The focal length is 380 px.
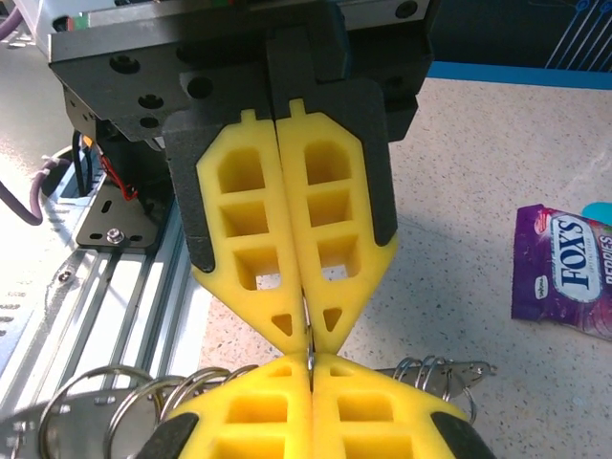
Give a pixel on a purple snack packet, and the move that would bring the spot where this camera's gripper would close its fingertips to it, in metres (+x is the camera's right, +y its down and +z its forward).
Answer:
(563,277), offset (0.216, 0.003, 0.221)

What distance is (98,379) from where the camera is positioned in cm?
26.2

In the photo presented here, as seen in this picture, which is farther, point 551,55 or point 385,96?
point 551,55

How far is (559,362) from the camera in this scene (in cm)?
29.2

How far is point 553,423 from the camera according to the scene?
264 mm

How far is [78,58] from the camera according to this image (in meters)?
0.087

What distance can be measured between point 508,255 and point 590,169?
0.202 metres

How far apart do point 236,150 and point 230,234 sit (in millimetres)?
21

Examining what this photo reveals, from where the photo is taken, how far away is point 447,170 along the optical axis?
42.7 cm

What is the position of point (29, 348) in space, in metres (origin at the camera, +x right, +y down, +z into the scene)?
(-0.203, 0.084, 0.271)

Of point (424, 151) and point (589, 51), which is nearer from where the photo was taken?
point (424, 151)

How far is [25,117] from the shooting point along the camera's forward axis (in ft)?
1.449

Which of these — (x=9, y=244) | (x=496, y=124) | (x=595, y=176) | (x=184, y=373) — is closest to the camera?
(x=184, y=373)

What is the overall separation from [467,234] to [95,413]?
0.344 metres

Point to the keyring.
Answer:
[308, 347]

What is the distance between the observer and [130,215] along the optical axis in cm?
34.5

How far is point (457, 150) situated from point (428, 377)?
0.944 feet

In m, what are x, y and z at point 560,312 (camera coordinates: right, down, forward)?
(0.205, 0.064, 0.300)

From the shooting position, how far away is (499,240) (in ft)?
1.204
